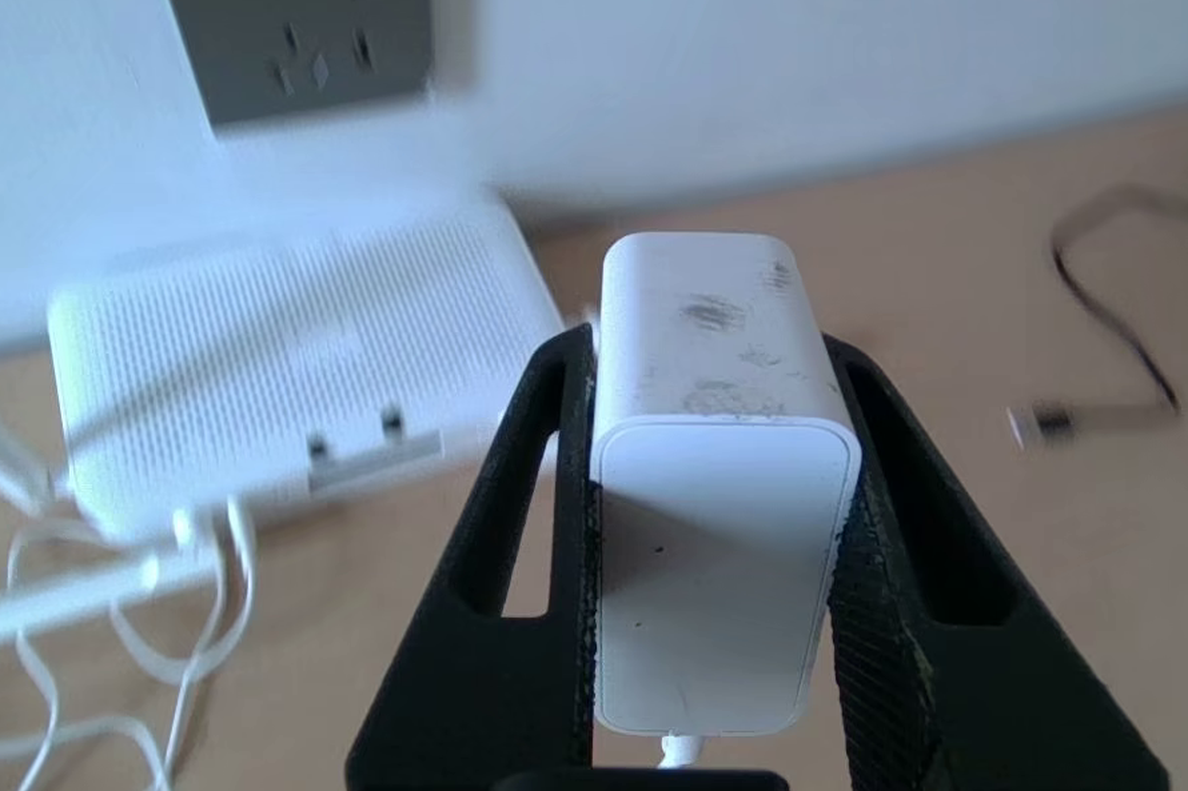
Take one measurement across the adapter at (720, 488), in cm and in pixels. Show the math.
Physical size ≈ 3.0 cm
Opposite edges: (600, 488), (856, 488)
Size in pixels = 856 - 600 = 256 px
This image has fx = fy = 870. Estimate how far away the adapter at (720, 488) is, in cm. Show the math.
Distance = focal length * physical size / size in pixels = 870 * 3.0 / 256 = 10.2 cm
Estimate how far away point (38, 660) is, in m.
0.33
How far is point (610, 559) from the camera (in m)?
0.11
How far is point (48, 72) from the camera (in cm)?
31.6
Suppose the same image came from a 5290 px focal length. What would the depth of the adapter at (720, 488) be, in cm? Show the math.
Distance = focal length * physical size / size in pixels = 5290 * 3.0 / 256 = 62.0 cm
